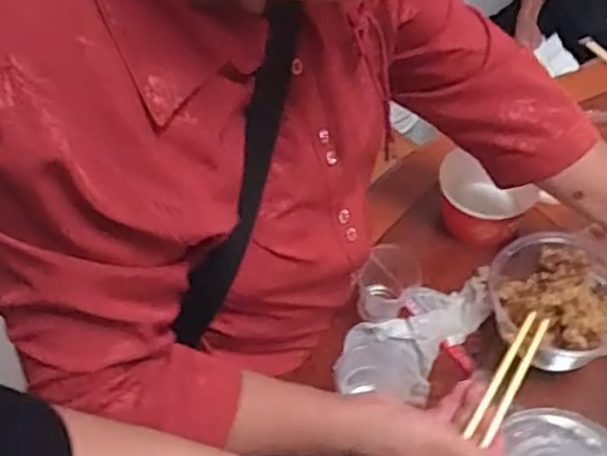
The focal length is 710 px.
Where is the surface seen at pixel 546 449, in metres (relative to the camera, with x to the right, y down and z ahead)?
(0.217, 0.198, 0.624)

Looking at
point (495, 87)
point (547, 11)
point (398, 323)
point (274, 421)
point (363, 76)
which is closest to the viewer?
point (274, 421)

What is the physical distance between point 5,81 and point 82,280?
0.128 metres

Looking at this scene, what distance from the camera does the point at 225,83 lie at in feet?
1.483

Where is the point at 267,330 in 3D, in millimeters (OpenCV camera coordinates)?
(-32, 90, 623)

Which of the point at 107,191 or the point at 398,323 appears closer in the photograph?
the point at 107,191

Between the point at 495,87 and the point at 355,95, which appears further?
the point at 495,87

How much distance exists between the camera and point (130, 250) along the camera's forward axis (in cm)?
44.1

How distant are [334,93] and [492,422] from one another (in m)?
0.288

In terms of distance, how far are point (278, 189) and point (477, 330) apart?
32.5cm

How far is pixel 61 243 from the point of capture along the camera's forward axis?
42.4 centimetres

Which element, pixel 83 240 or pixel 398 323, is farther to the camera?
pixel 398 323

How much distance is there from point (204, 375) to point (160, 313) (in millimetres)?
60

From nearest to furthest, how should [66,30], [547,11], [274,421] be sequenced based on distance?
[66,30], [274,421], [547,11]

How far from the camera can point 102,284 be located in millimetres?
455

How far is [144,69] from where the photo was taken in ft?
1.367

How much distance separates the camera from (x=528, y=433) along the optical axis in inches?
25.06

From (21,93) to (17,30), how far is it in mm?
37

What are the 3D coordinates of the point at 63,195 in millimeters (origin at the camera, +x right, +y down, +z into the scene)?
(-135, -18, 399)

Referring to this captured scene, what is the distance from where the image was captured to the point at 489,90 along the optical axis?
65.1 cm

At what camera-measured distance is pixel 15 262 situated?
44.1 centimetres

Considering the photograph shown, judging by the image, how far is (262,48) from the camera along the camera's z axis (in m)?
0.463

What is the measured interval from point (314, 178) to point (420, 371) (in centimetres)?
26.5
